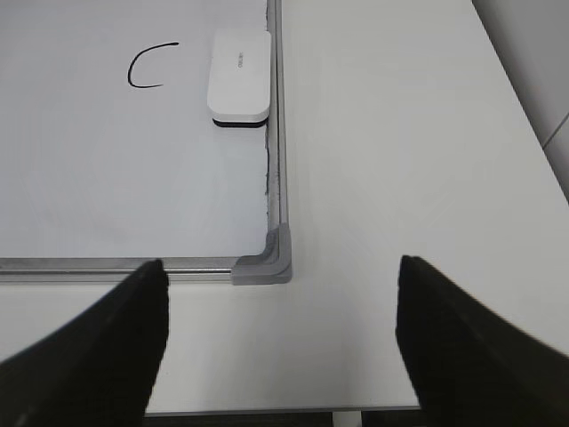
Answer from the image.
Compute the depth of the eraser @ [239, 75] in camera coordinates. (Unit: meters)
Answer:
0.444 meters
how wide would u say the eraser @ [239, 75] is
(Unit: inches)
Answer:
2.4 inches
